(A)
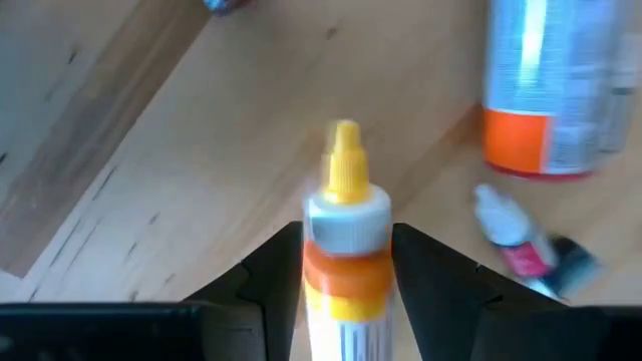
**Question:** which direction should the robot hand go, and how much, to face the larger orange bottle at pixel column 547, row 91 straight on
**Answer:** right: 54 millimeters and up: 49 millimeters

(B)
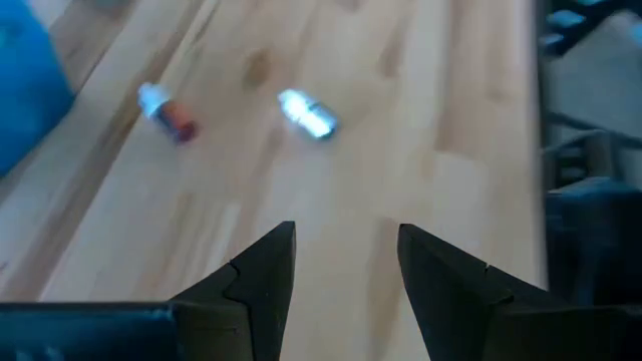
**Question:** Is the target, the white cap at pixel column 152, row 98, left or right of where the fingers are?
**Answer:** left

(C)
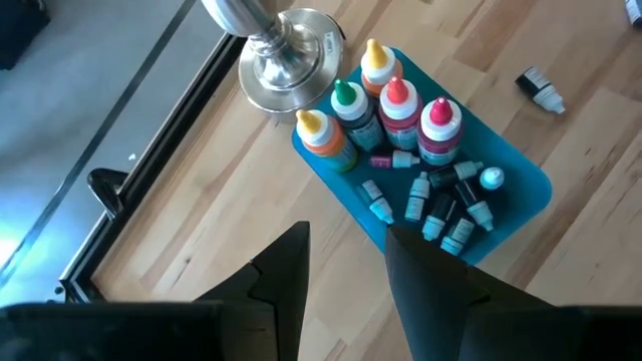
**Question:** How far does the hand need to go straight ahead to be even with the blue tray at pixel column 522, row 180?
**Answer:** 140 millimeters

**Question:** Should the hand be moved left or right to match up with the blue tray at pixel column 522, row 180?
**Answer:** right

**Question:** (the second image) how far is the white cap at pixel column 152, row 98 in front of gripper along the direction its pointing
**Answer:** 134 millimeters

